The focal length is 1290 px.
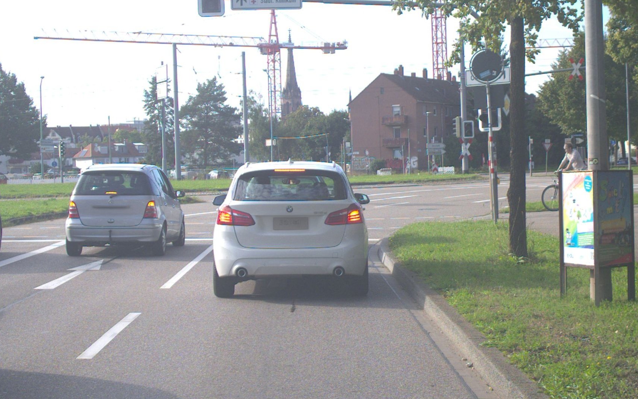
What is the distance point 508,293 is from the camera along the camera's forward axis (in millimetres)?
13296

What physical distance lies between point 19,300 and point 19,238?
12264 millimetres

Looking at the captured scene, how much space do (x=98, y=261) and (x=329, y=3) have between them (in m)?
13.3

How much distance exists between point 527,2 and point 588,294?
480 cm

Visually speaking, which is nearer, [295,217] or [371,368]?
[371,368]

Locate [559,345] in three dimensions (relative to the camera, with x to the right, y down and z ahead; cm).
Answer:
(176, 106, 948)

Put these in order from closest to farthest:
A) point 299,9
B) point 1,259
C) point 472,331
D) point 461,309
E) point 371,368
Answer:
point 371,368
point 472,331
point 461,309
point 1,259
point 299,9

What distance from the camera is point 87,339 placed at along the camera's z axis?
11.4m

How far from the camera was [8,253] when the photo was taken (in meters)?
22.3

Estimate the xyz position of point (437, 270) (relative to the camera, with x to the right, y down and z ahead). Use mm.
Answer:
(1458, 873, 15889)

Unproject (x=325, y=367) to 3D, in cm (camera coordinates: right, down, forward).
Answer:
(5, 126, 976)

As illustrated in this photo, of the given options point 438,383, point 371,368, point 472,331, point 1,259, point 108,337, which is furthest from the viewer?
point 1,259

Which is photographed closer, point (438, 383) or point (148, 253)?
point (438, 383)

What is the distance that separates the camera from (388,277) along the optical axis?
696 inches

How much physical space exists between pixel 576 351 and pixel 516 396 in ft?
3.55

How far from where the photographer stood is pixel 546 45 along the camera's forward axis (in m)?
18.3

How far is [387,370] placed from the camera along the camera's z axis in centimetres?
974

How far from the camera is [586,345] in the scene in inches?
376

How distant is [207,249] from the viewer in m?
23.2

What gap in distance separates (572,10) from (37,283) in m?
8.12

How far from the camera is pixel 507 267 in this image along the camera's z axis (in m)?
16.0

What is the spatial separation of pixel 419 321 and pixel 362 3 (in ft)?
66.5

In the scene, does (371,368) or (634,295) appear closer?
(371,368)
